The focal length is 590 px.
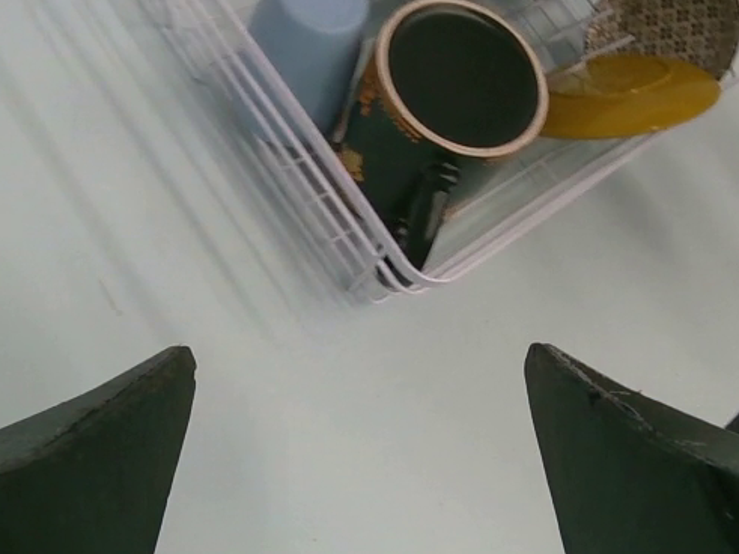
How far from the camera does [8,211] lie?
0.344 m

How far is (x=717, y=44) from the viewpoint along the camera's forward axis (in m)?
0.448

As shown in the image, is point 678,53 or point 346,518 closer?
point 346,518

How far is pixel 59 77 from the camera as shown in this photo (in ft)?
1.244

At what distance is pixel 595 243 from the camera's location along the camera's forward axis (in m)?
0.487

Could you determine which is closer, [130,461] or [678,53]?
[130,461]

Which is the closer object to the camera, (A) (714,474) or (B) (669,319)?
(A) (714,474)

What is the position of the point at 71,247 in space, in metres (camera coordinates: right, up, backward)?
(-0.179, 0.018, -0.349)

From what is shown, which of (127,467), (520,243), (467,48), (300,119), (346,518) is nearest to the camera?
(127,467)

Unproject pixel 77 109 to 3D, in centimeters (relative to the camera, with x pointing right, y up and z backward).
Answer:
(-18.8, 10.8, -37.7)

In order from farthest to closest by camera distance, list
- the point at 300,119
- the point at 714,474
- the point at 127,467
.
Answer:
the point at 300,119 > the point at 127,467 > the point at 714,474

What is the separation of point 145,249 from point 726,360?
468 mm

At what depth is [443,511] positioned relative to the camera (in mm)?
377

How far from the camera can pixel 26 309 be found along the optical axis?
331 millimetres

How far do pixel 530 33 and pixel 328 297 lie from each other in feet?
1.043

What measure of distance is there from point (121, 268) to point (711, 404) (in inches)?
18.06

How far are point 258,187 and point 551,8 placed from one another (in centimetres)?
34.1

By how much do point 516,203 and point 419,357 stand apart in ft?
0.515

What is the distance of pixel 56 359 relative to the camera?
0.329 meters

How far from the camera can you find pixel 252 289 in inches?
14.90

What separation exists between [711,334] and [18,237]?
0.526 metres

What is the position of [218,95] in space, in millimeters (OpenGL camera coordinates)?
(-106, 127, -413)

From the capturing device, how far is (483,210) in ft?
1.507
